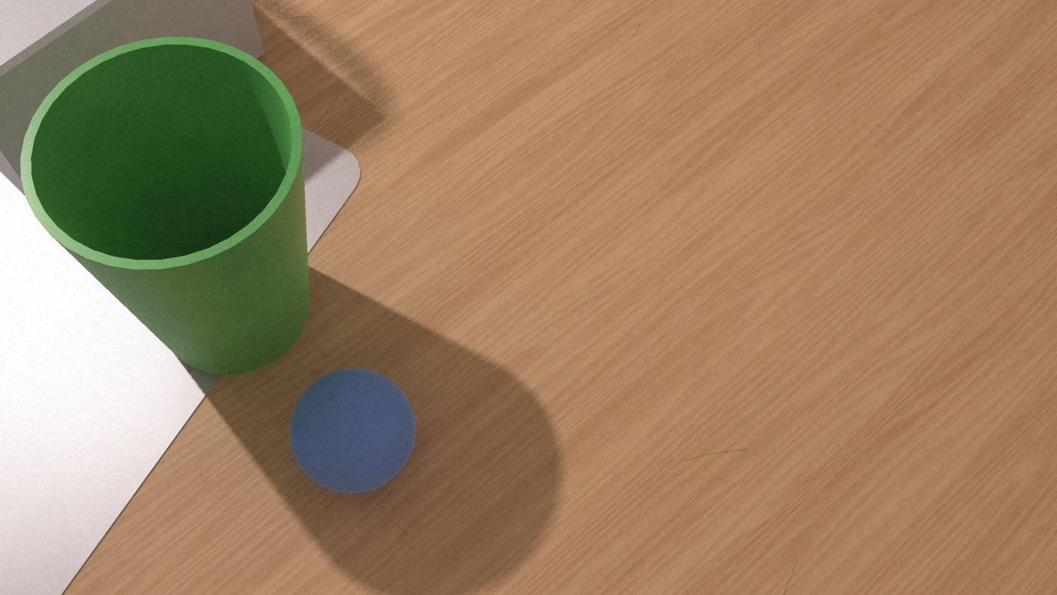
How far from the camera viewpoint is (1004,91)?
1.603ft

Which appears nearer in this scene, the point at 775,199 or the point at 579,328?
the point at 579,328

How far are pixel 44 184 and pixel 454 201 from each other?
0.541 ft

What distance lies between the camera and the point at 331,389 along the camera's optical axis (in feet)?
1.223

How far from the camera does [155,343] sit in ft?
1.379

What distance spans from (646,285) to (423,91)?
127 mm

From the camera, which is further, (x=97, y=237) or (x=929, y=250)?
(x=929, y=250)

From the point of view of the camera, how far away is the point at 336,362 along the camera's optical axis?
0.421 meters

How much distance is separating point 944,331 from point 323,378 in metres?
0.238

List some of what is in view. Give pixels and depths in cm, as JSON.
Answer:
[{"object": "cup", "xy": [179, 189], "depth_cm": 40.2}]

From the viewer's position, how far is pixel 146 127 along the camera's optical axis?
0.372m

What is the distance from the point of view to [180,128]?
0.379 m

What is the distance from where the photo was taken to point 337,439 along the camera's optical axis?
36.6 centimetres

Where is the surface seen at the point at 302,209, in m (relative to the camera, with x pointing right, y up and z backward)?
(-0.072, 0.028, -0.356)

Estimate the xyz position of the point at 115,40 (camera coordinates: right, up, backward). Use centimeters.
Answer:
(-14.8, 9.2, -40.5)

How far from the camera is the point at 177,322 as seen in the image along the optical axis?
1.173 ft

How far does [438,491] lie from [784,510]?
0.124 m
